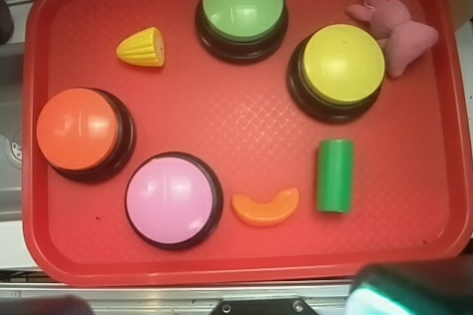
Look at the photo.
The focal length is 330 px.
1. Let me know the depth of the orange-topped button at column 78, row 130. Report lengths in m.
Roughly 0.267 m.
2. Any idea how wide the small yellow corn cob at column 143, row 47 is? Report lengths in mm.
It's about 30 mm across.
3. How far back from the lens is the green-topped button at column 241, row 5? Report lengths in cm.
It's 27.4 cm away.
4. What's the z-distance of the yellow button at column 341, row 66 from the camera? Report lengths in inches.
Roughly 10.5 in.
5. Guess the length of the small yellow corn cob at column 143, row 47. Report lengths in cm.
I'd say 4.2 cm.
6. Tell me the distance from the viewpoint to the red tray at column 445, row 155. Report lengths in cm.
The depth is 29.7 cm.
